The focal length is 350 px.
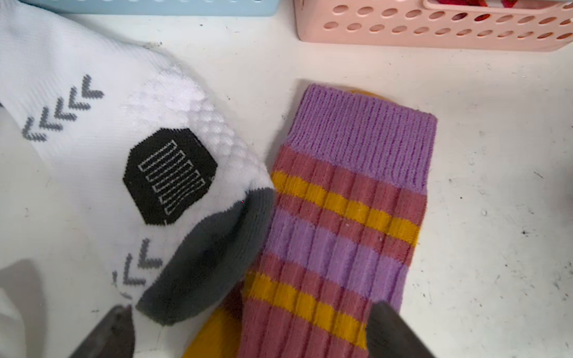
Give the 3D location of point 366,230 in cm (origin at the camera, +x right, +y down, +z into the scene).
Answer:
(3.9, 2.3, 19.2)

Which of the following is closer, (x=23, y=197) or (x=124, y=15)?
(x=23, y=197)

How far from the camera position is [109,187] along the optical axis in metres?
0.173

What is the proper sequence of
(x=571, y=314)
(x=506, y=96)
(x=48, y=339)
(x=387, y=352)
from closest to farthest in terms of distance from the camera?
(x=387, y=352) → (x=48, y=339) → (x=571, y=314) → (x=506, y=96)

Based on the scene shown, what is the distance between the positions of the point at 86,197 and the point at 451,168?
0.210m

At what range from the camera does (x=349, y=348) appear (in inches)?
6.93

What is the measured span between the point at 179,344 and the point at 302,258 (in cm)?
7.0

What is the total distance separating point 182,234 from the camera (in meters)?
0.157

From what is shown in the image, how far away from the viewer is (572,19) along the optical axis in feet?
0.741

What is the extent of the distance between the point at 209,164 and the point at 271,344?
80 mm

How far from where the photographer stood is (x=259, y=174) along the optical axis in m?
0.173

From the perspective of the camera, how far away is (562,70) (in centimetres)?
27.0

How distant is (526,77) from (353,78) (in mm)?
127

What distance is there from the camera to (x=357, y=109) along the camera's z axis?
197 millimetres

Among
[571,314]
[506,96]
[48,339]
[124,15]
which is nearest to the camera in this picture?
[48,339]

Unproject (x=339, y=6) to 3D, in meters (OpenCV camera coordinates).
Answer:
(0.029, -0.092, 0.193)

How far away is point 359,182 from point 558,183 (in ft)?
0.463

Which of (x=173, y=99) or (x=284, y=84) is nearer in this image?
(x=173, y=99)

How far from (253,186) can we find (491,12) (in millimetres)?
167

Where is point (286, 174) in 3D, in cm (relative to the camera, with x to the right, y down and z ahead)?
(-0.1, -0.4, 19.6)

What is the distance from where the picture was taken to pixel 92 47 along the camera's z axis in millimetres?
172

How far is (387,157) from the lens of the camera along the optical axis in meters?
0.193

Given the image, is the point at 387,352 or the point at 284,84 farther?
the point at 284,84
